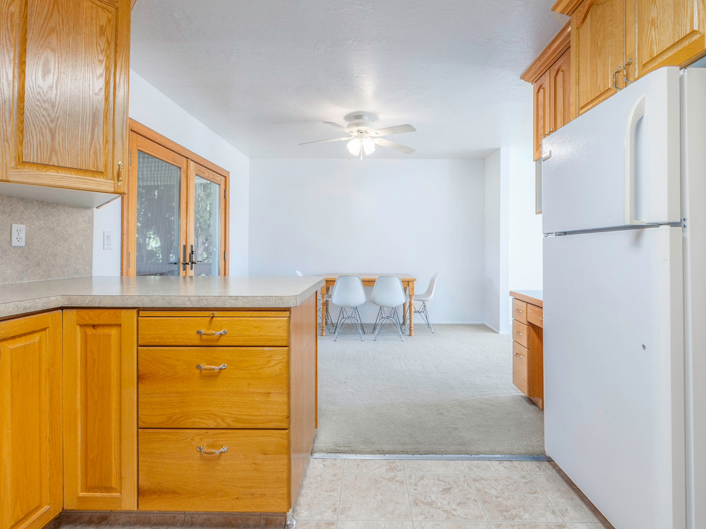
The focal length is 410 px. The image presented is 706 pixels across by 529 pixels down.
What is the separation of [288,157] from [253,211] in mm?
905

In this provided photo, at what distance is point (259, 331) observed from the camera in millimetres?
1387

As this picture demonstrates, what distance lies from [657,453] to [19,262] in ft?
8.34

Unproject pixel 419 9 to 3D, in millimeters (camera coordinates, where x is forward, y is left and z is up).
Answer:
(2157, -349, 1335)

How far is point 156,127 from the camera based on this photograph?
3.24 m

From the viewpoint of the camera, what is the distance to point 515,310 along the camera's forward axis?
292 centimetres

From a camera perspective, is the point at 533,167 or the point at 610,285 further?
the point at 533,167

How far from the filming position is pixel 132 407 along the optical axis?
1408 millimetres

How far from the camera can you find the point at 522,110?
371cm

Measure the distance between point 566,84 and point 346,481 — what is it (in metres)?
2.41

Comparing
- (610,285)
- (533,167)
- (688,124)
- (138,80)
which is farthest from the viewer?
(533,167)

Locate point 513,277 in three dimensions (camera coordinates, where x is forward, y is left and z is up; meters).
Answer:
(5.36, -2.09, -0.17)

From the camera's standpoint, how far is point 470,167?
567 cm

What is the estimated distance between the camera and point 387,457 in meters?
2.01

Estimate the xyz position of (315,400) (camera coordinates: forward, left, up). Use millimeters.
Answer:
(2099, 193, -694)

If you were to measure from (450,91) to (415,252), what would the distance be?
2.75 m

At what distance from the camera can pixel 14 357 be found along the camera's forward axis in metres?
1.22

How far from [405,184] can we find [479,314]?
2060 millimetres

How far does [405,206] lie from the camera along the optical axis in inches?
225

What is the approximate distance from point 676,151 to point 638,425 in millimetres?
819

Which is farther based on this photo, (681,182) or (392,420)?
(392,420)

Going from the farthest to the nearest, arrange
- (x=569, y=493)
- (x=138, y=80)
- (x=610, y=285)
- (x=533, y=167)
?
(x=533, y=167) → (x=138, y=80) → (x=569, y=493) → (x=610, y=285)

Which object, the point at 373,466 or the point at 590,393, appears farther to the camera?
the point at 373,466
